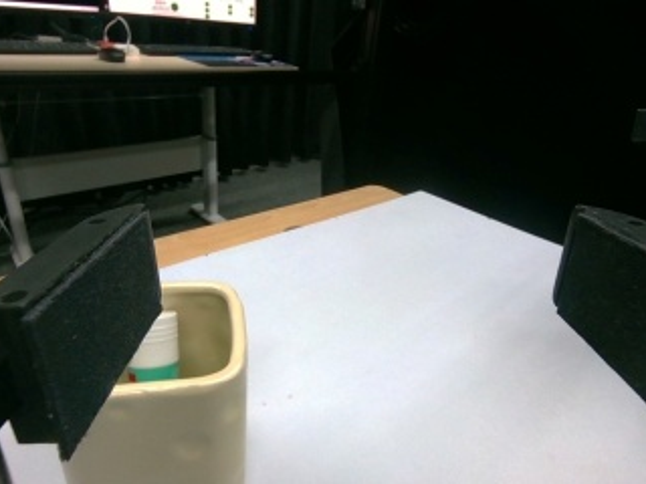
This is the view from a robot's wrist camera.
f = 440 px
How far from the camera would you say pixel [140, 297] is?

roughly 9.0 cm

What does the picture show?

A gripper's two dark jaws are over a table with a white surface, with a cream container holding a small white and green item at the left and a desk with a screen in the background.

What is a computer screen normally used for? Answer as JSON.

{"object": "computer screen", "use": "displaying information from a computer"}

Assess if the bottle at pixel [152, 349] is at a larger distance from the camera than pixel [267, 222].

no

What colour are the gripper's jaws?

The jaws are black.

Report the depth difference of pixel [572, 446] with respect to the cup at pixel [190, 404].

roughly 11.3 cm

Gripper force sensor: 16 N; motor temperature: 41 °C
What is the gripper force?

16 N

